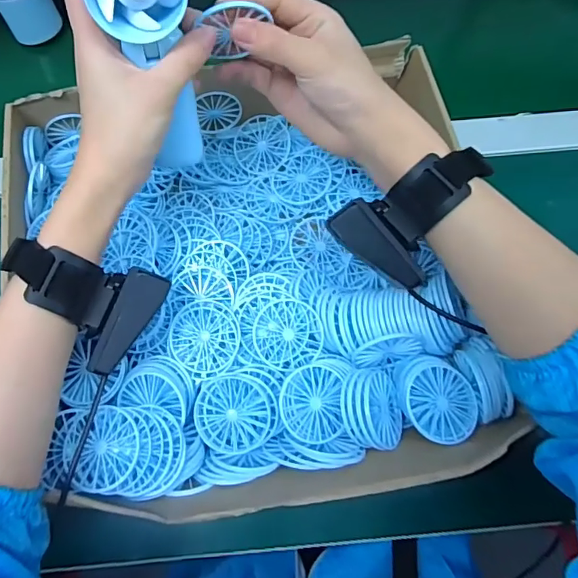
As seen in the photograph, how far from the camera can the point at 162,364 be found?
1.135 feet

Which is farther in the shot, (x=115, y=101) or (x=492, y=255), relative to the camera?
(x=492, y=255)

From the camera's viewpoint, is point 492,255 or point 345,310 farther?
point 345,310

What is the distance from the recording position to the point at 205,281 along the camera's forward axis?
14.57 inches

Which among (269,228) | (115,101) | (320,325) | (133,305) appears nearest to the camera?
(115,101)

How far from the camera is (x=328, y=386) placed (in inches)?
13.90

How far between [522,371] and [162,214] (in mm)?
276

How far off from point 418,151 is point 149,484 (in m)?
0.27

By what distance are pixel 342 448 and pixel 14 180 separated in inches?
12.02

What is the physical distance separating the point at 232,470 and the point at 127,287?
0.455ft

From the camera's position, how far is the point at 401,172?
309 mm

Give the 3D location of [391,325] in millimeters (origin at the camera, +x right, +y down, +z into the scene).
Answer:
(70, 22, 373)

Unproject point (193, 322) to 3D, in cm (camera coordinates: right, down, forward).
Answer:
(-7.3, 2.1, 35.5)

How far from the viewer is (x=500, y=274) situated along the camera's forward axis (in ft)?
0.99

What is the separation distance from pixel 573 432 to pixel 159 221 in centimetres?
30.3

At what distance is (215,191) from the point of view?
1.359 ft

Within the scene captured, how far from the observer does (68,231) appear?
26.5 centimetres

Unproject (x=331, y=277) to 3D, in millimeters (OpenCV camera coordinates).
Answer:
(29, -13, 399)

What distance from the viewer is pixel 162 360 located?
1.138ft

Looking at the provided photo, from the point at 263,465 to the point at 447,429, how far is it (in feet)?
0.41

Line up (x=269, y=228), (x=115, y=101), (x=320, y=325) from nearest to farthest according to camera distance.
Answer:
(x=115, y=101)
(x=320, y=325)
(x=269, y=228)

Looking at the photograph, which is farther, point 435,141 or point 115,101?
point 435,141

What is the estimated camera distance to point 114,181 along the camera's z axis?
0.27 metres
